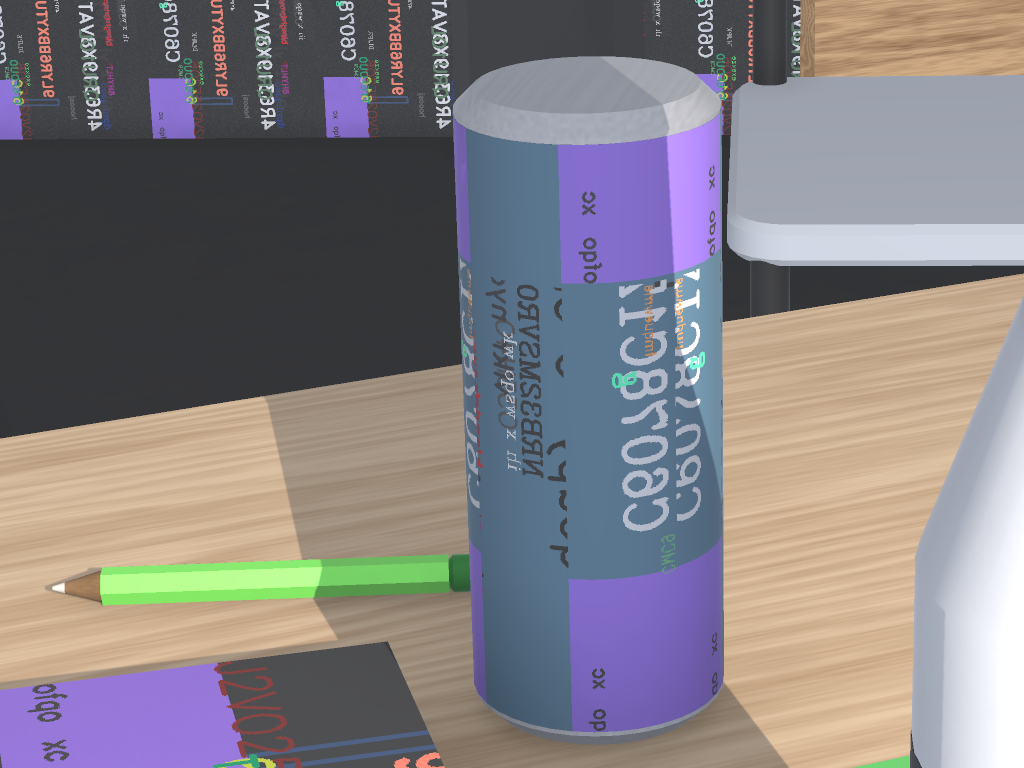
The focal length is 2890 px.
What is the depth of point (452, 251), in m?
3.47
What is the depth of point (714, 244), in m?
0.57
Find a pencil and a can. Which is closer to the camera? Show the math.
Pencil: at (273, 580), depth ≈ 66.2 cm
Can: at (593, 393), depth ≈ 56.3 cm
Compare the depths: 56.3 < 66.2
Answer: can
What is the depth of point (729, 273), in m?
3.36
